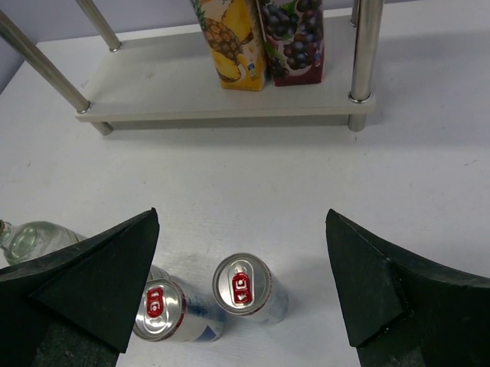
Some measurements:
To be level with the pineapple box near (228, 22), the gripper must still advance 0.29 metres.
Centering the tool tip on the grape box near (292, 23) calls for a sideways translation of 0.05 metres to the right.
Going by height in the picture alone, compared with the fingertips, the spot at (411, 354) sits lower.
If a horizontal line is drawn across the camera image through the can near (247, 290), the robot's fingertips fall above it.
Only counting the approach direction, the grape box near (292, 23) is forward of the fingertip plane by 0.29 metres.
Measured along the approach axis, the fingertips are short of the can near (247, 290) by 0.01 metres.
